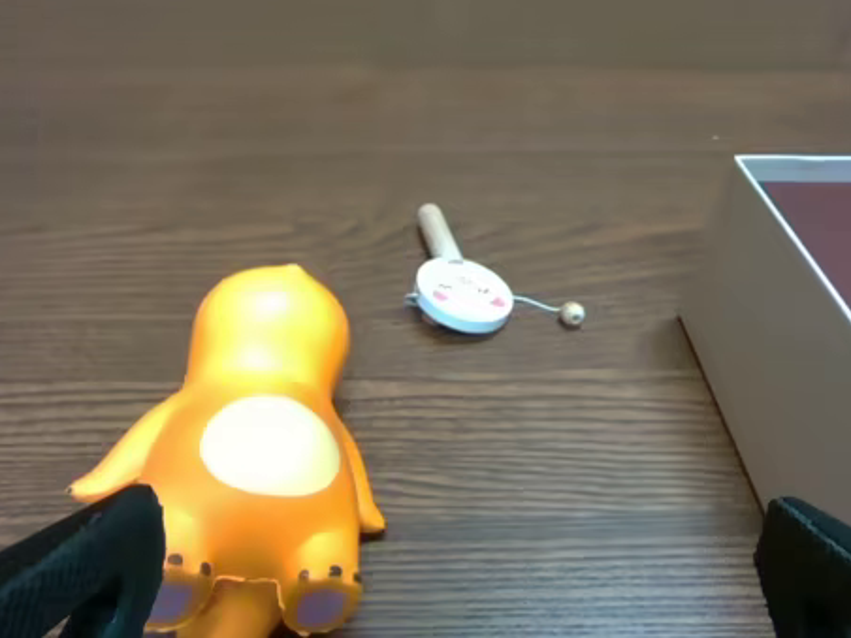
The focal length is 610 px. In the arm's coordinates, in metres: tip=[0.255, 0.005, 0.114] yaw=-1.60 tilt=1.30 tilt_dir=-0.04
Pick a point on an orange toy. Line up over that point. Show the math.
Orange toy: pixel (243, 450)
Going straight down, the gripper lands: below the picture
Gap right in the picture ≈ -0.057 m
Gap up in the picture ≈ 0.047 m
Picture right, in the arm's axes = (cos(yaw), sin(yaw)) = (cos(-1.60), sin(-1.60)) = (-0.029, -1.000)
Picture up, in the arm's axes = (-sin(yaw), cos(yaw)) = (1.000, -0.029)
Move = gap right × picture right + gap up × picture up = -0.057 × (-0.029, -1.000) + 0.047 × (1.000, -0.029) = (0.049, 0.056) m
Goal = tip + move = (0.255, 0.005) + (0.049, 0.056) = (0.304, 0.061) m
Distance to move = √(0.049² + 0.056²) = 0.074 m
Lined up already (within 0.02 m)? 0.074 ≥ 0.02, so no
